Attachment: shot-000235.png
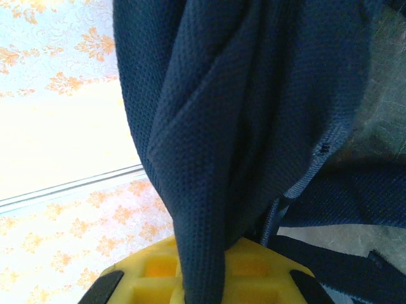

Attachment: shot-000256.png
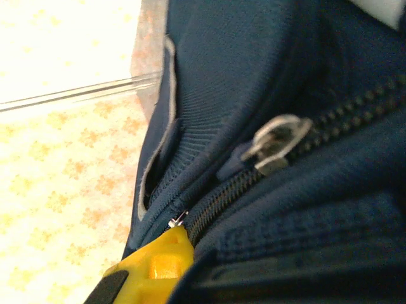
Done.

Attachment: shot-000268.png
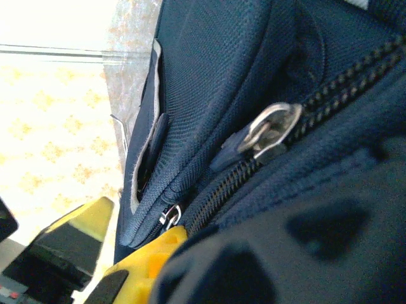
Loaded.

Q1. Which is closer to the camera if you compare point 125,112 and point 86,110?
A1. point 125,112

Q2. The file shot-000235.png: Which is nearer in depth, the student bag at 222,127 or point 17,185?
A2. student bag at 222,127

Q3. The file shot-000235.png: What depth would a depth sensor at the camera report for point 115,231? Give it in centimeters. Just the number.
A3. 72.4

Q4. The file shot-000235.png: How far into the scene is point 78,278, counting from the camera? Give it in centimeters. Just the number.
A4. 66.1

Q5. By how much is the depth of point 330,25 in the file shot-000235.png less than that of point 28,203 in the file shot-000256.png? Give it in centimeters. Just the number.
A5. 54.5

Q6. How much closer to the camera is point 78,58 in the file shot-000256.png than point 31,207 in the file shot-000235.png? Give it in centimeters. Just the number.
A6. 16.0

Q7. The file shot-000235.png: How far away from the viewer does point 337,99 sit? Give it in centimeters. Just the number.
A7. 7.5

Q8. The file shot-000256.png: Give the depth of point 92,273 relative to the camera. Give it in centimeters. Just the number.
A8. 63.8

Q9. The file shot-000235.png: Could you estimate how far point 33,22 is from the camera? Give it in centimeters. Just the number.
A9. 28.6

